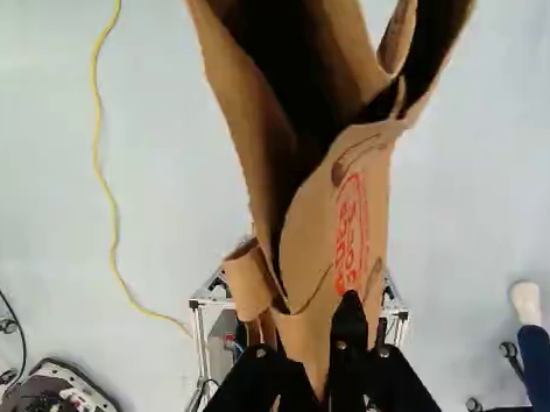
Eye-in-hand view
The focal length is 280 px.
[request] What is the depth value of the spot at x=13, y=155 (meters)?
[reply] 1.344 m
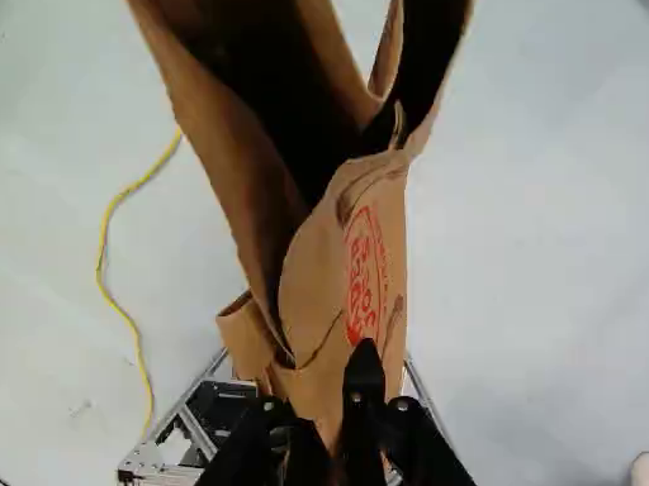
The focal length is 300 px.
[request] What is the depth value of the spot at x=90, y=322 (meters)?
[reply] 0.973 m
